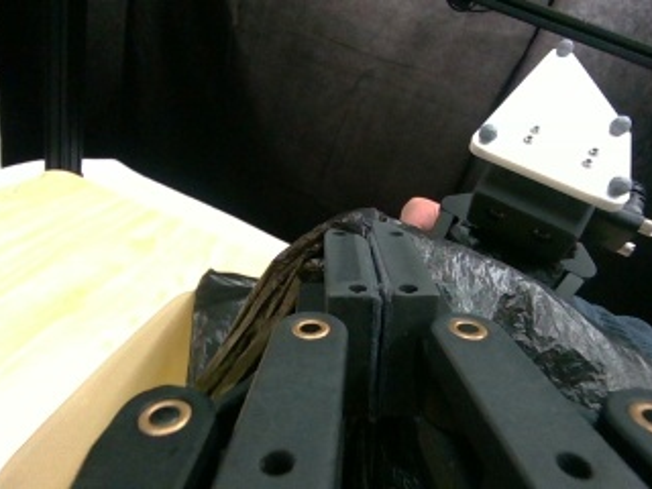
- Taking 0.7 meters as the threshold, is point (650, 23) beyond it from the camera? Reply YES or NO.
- YES
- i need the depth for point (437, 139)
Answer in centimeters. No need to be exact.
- approximately 123 centimeters
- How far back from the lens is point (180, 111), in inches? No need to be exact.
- approximately 55 inches
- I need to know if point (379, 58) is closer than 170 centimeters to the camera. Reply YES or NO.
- YES
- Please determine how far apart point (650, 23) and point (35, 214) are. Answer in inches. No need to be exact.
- approximately 50 inches
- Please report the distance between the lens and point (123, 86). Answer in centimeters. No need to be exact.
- approximately 142 centimeters
